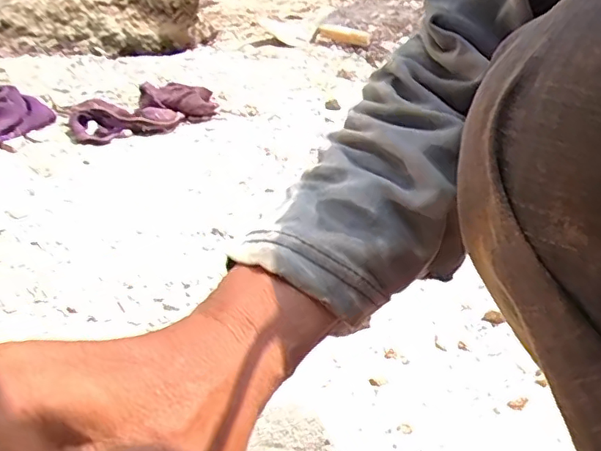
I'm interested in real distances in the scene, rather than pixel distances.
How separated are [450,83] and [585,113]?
9.9 centimetres

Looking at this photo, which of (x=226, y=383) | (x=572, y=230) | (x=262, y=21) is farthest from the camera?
(x=262, y=21)

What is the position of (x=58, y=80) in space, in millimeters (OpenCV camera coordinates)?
(-494, -297, 1142)

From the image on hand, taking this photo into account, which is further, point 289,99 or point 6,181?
point 289,99

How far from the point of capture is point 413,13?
168.2cm

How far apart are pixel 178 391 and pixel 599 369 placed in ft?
0.406

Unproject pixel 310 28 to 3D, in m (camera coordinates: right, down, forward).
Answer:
(0.027, -0.534, 1.520)

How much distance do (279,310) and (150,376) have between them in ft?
0.176

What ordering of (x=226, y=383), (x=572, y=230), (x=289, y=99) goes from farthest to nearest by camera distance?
(x=289, y=99), (x=226, y=383), (x=572, y=230)

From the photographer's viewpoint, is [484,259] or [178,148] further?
[178,148]

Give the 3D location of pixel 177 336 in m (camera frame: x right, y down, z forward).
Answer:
(-0.041, 0.037, 0.185)

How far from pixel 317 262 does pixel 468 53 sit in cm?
10.7

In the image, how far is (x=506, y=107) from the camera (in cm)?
16.6

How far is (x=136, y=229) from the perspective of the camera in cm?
66.3

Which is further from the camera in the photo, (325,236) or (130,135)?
(130,135)

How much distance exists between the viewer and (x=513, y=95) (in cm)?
16.5

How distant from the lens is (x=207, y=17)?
1.779 m

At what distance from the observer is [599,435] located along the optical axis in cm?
17.1

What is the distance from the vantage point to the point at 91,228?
2.121 feet

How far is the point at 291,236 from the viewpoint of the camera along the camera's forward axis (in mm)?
218

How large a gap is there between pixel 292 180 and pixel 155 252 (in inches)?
9.86

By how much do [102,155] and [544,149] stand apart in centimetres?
76.1

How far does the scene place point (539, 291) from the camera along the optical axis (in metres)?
0.163
